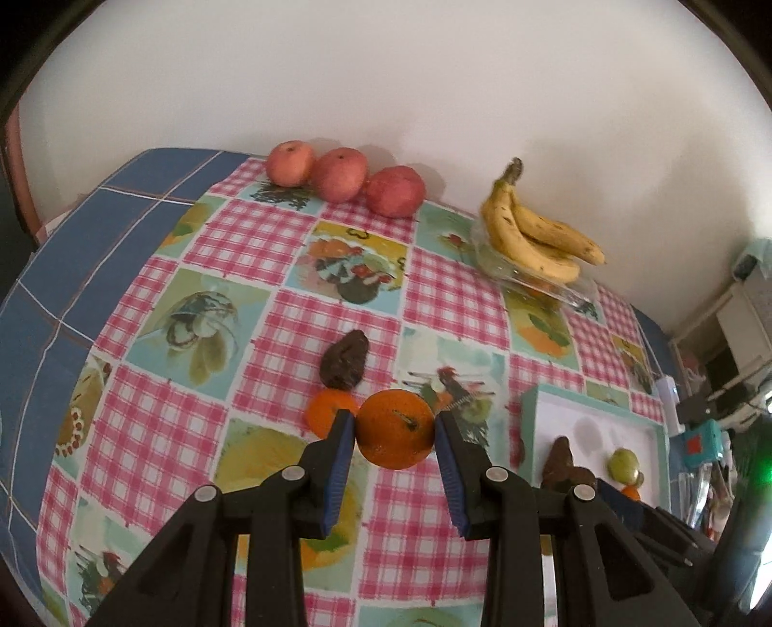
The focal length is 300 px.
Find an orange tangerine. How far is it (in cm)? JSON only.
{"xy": [395, 428], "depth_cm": 11.2}
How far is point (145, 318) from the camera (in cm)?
21.1
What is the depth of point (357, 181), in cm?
34.1
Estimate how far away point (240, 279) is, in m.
0.262
